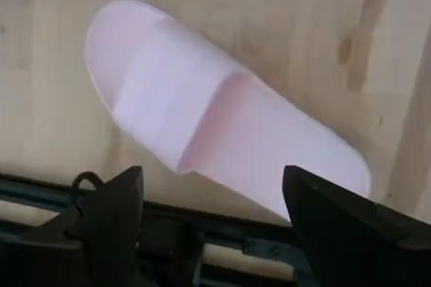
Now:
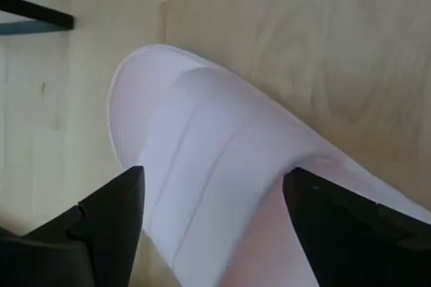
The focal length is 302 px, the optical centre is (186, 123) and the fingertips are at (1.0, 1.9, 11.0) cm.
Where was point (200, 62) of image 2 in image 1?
[161, 15]
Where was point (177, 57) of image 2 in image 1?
[146, 11]
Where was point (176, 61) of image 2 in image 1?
[145, 15]
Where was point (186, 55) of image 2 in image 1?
[151, 9]
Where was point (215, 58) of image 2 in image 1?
[169, 10]
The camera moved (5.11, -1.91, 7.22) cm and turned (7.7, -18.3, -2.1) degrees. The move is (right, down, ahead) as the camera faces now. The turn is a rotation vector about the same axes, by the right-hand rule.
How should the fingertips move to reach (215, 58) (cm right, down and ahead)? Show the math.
Match in image 1: (169, 10)
Lens distortion: small
Corrected for the turn = (169, 10) rotated by (-7.7, 18.3, 2.1) degrees = (270, 53)
Parallax in x = 270 - 215 = 55 px
Pixels from centre = 270 - 186 = 84 px
Depth = (focal length × move right - pixels from centre × move ahead) / parallax = (302 × 5.11 - 84 × 7.22) / 55 = (1543.22 - 606.48) / 55 = 936.74 / 55 = 17.0 cm
Right of the camera = (x - centre x) × depth / focal length = (215 - 186) × 17.0 / 302 = 1.6 cm
Down from the camera = (y - centre y) × depth / focal length = (58 - 123) × 17.0 / 302 = -3.7 cm
From the fingertips = (right, down, depth) - fingertips = (1.6, -3.7, 17.0) - (1.0, 1.9, 11.0) = (0.6, -5.6, 6.0) cm
If I closed now, would that point be between the fingertips? no
